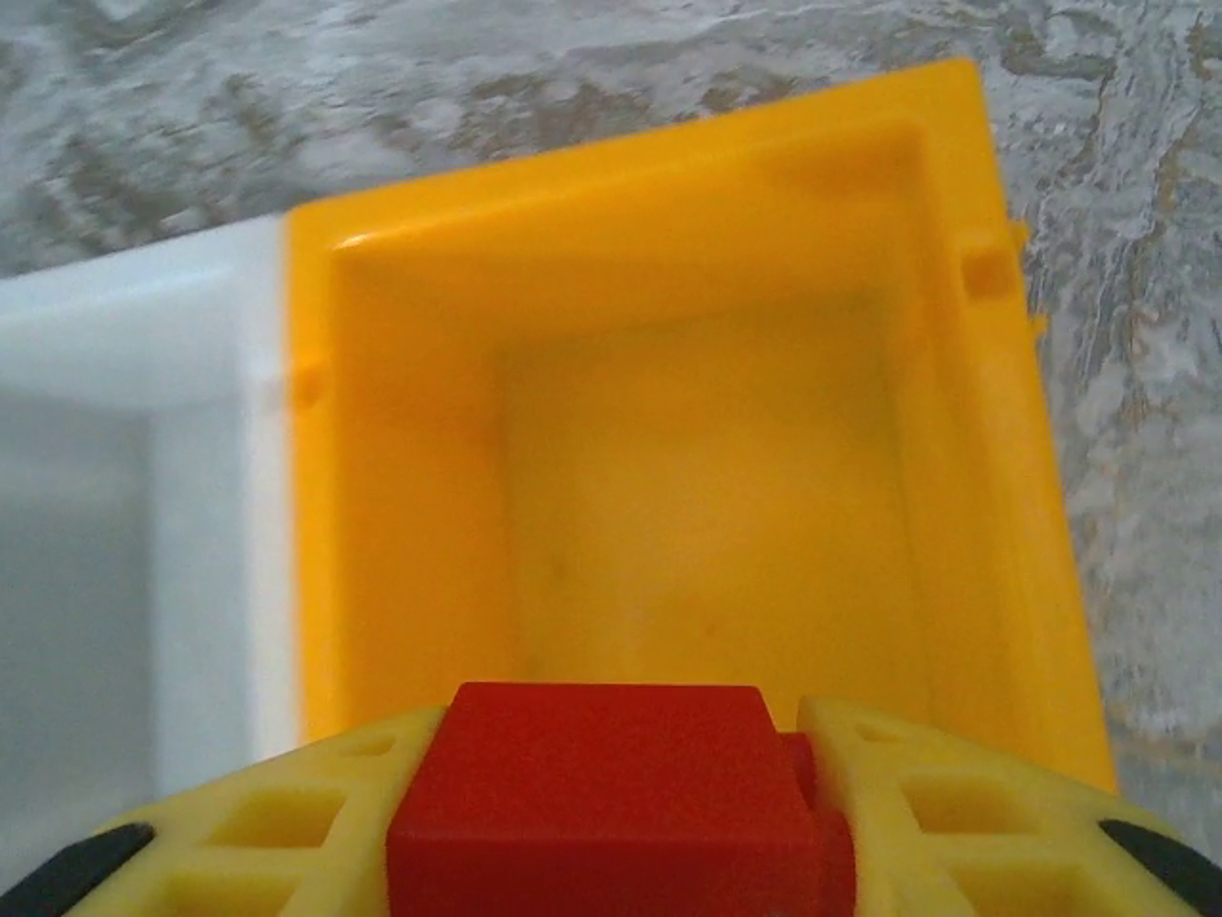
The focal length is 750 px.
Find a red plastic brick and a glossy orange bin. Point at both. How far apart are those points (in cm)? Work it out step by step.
Red plastic brick: pixel (596, 801), depth ≈ 6.0 cm
Glossy orange bin: pixel (676, 402), depth ≈ 19.1 cm
Offset in the image plane ≈ 4.6 cm
Depth offset = 19.1 − 6.0 = 13.1 cm
Straight-line distance = √(offset in the image plane² + depth offset²) = √(4.6² + 13.1²) = 13.9 cm
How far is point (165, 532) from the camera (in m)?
0.228
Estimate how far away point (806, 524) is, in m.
0.180
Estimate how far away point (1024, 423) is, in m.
0.103
